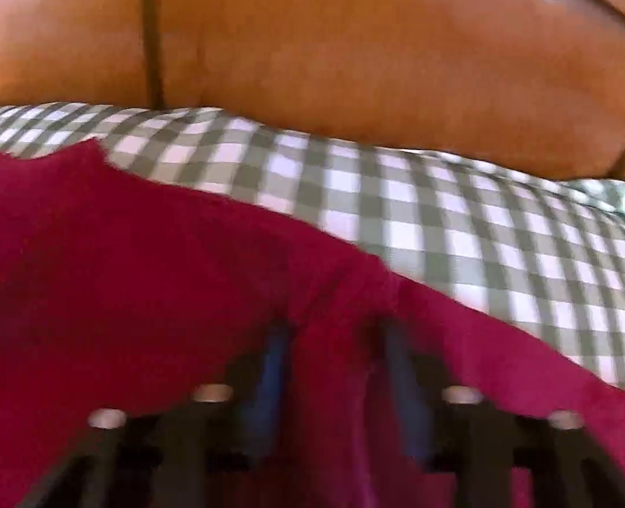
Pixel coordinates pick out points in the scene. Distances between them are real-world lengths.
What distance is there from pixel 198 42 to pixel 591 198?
0.324 metres

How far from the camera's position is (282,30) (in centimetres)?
19.3

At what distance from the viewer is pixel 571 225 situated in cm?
18.8

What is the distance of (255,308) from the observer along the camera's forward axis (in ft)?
0.389

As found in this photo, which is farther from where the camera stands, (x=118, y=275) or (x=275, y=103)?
(x=275, y=103)

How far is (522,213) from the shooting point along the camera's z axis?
0.186 metres

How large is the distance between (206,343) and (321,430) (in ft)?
0.149

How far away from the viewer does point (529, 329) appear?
13.9 centimetres

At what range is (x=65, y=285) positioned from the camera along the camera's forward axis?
0.366ft

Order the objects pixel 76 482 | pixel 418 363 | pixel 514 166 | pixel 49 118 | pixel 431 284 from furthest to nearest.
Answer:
pixel 514 166, pixel 49 118, pixel 431 284, pixel 418 363, pixel 76 482

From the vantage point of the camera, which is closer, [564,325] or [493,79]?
[564,325]

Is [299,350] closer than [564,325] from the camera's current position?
Yes

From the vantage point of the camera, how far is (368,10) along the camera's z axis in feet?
0.575

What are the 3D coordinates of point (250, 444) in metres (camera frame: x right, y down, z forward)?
(-0.014, 0.043, 0.071)

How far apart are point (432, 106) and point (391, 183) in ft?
0.272

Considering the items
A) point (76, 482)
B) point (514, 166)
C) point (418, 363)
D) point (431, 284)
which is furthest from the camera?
point (514, 166)

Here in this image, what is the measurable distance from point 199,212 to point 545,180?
0.251 m

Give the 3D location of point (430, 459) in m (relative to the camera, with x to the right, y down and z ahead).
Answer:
(0.025, 0.046, 0.065)

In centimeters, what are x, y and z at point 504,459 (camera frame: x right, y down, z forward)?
(3.8, 4.2, 5.5)

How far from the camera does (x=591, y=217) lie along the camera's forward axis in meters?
0.199

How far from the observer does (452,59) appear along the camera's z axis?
7.49 inches

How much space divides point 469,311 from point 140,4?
0.278 metres

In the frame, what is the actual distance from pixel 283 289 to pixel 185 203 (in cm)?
5.7
